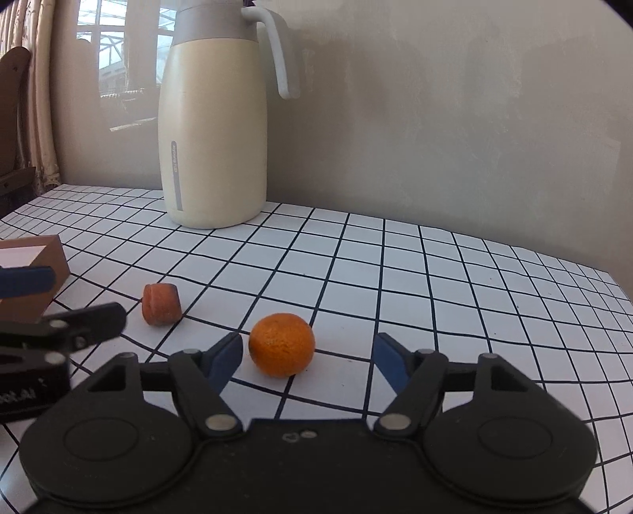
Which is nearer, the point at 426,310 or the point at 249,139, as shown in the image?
the point at 426,310

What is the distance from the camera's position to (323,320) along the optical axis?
0.707ft

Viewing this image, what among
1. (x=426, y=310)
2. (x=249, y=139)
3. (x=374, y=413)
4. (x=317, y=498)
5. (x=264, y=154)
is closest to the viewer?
(x=317, y=498)

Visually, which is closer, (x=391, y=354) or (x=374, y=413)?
(x=391, y=354)

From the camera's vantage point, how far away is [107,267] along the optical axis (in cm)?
25.1

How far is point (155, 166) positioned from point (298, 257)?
0.36 m

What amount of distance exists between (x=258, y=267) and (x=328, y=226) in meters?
0.11

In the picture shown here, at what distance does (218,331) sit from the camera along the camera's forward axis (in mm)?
198

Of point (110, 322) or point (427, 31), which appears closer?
point (110, 322)

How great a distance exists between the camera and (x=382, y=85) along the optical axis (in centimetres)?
31.5

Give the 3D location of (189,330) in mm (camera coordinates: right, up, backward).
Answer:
(-86, -45, -197)

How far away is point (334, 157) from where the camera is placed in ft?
1.25

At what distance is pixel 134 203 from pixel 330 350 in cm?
37.7

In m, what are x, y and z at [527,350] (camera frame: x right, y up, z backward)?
(0.180, -0.068, -0.187)

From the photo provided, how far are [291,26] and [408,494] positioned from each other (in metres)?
0.45

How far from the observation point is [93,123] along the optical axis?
1.436ft

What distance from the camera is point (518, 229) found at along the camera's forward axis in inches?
13.91

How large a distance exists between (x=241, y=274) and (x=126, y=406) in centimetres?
20.6

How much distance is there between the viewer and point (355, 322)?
8.47 inches

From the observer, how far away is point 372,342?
19.8 cm

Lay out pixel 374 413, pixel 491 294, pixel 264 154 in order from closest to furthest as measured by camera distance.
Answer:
pixel 374 413, pixel 491 294, pixel 264 154

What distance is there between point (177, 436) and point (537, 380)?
23.6cm

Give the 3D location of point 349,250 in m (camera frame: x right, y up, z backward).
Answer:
(0.042, 0.018, -0.303)
